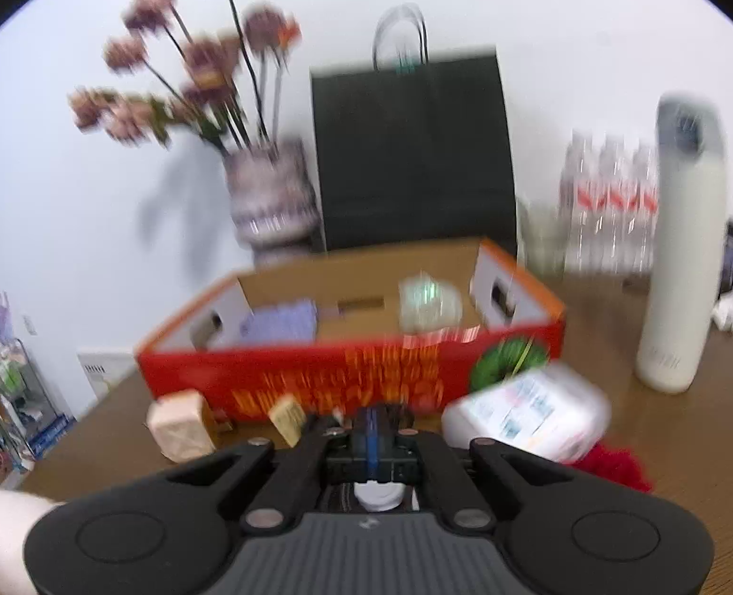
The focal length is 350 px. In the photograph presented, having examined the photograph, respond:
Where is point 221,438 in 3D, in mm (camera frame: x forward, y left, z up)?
(238, 112, -106)

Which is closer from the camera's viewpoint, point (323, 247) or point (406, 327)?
point (406, 327)

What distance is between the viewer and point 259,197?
1.478 feet

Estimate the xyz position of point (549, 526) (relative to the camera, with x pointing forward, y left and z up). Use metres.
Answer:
(0.046, -0.032, -0.039)

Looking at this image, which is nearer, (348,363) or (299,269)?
(348,363)

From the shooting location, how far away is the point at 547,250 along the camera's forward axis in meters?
0.469

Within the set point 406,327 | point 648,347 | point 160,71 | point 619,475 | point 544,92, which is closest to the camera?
point 619,475

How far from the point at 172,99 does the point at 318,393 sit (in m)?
0.471

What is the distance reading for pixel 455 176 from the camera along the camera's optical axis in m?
0.408

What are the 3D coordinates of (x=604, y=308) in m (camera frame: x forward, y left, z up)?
(0.360, -0.290, -0.006)

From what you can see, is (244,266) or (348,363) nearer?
(348,363)

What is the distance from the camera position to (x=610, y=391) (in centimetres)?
22.6

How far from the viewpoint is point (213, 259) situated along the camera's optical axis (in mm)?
647

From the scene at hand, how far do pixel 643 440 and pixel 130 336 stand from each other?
1.022 metres

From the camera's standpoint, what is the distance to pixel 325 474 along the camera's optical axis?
8.4cm

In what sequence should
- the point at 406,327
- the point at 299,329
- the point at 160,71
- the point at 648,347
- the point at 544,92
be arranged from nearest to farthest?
the point at 648,347
the point at 406,327
the point at 299,329
the point at 544,92
the point at 160,71

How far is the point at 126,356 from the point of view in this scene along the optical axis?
804mm

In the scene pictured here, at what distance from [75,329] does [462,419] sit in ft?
3.882

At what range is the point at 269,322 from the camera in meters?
0.418

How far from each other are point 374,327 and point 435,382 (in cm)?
16.9

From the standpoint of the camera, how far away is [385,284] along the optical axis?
439mm

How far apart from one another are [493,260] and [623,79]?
435 millimetres

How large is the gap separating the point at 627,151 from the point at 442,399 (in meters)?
0.514
